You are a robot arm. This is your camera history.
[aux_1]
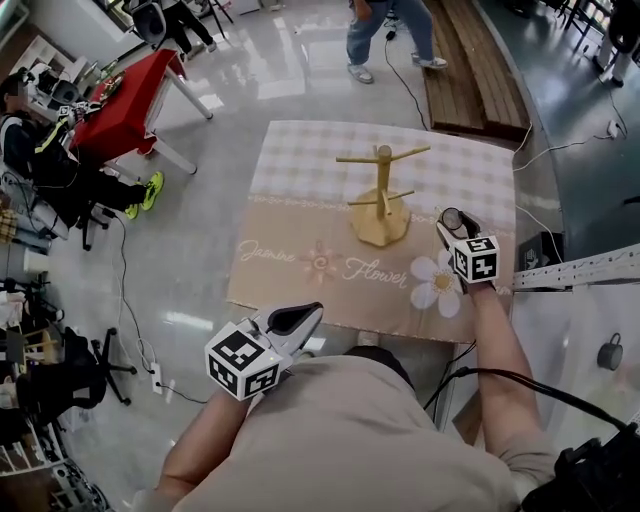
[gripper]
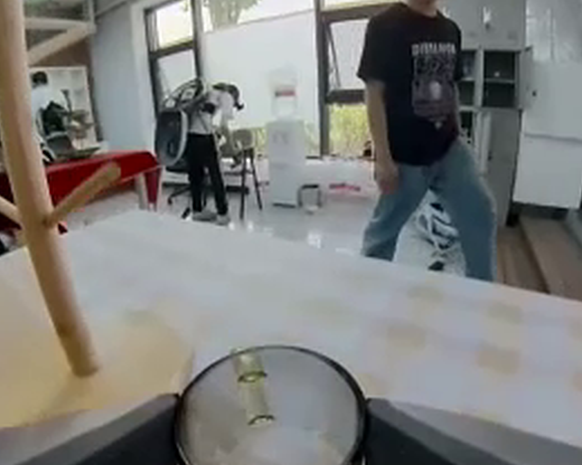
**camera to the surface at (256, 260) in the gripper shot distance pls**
It's about 0.39 metres away.

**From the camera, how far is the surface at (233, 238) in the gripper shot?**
About 0.46 metres from the camera.

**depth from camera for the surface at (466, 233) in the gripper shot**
That's 1.24 metres.

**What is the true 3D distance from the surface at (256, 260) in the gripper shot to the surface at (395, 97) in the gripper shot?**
They're about 0.99 metres apart.

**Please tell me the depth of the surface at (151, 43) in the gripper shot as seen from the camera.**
4.25 metres from the camera.

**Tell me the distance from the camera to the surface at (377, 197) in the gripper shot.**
Its depth is about 3.16 metres.

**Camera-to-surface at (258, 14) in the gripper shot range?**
Looks like 3.49 metres.

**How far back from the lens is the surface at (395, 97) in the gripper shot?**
That's 1.13 metres.

